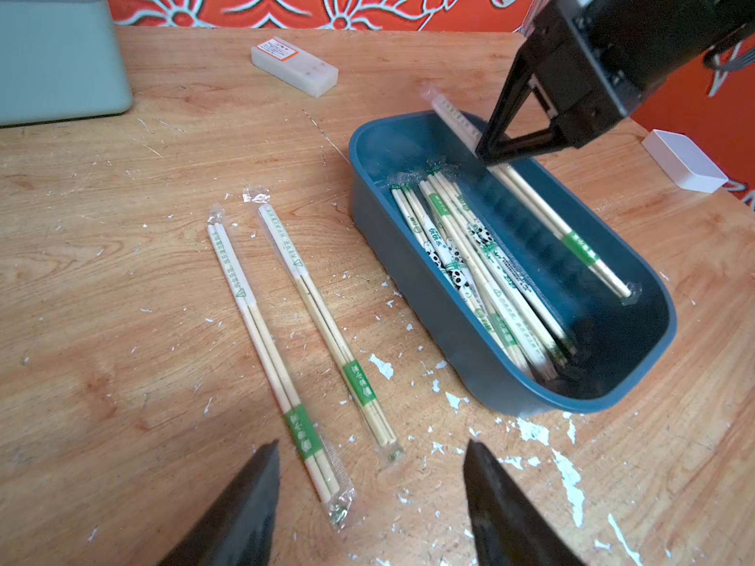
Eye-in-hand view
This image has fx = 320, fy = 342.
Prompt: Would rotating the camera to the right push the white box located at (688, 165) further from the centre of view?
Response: no

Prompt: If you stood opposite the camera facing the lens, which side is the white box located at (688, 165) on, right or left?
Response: left

